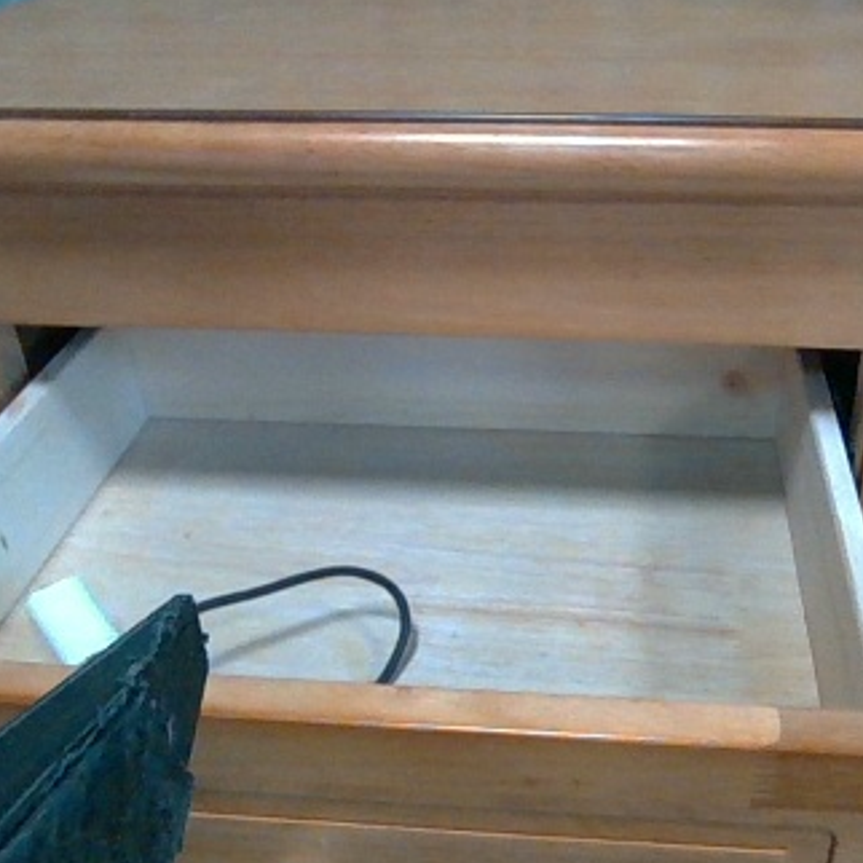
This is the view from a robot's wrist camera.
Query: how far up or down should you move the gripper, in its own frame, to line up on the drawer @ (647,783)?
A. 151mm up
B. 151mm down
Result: B
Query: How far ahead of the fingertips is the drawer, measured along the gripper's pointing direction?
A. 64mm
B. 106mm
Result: B
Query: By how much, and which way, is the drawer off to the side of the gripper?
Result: 19mm right.
